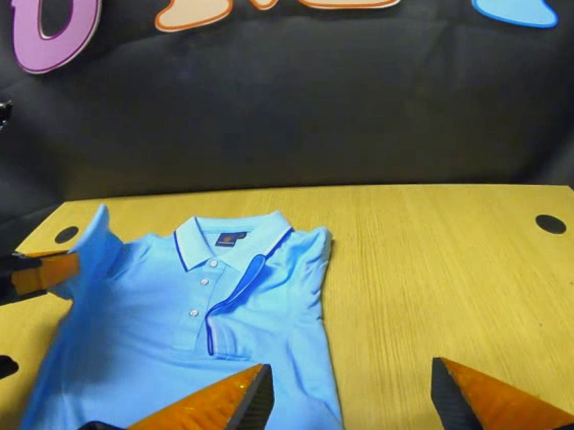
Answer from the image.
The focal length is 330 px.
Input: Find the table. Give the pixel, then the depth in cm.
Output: (515,314), 26.4 centimetres
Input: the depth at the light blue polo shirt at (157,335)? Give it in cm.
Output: 30.4 centimetres
